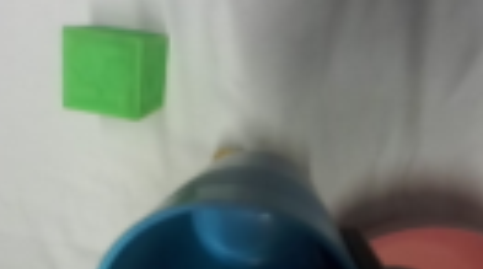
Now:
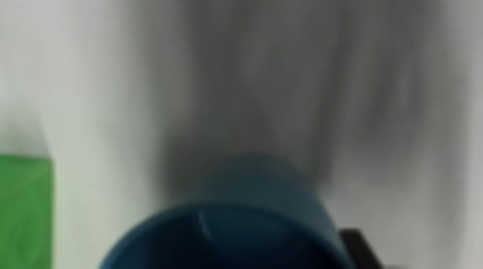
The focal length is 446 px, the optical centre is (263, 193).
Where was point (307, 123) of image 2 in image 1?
[323, 16]
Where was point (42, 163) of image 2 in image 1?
[162, 37]
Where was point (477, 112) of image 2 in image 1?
[436, 11]
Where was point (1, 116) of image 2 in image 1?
[140, 7]
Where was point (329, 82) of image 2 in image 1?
out of view
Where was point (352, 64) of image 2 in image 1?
out of view
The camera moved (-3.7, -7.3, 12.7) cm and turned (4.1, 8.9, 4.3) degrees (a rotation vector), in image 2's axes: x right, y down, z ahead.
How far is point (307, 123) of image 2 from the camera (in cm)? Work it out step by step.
Same point in image 1: (323, 16)
Lens distortion: small
With the camera's turn undone = (323, 16) rotated by (-4.1, -8.9, -4.3) degrees = (241, 52)
Disparity in y = 52 − 123 = -71 px
Pixels from centre = 52 − 193 = -141 px
Depth = (focal length × move down − pixels from centre × move ahead) / disparity = (446 × (-7.3) − (-141) × 12.7) / (-71) = (-3255.8 − (-1790.7)) / (-71) = -1465.1 / (-71) = 20.6 cm
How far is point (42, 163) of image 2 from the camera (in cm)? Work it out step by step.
Same point in image 1: (162, 37)
Lens distortion: small
With the camera's turn undone = (162, 37) rotated by (-4.1, -8.9, -4.3) degrees = (78, 76)
Disparity in y = 76 − 163 = -87 px
Pixels from centre = 76 − 193 = -117 px
Depth = (focal length × move down − pixels from centre × move ahead) / disparity = (446 × (-7.3) − (-117) × 12.7) / (-87) = (-3255.8 − (-1485.9)) / (-87) = -1769.9 / (-87) = 20.3 cm
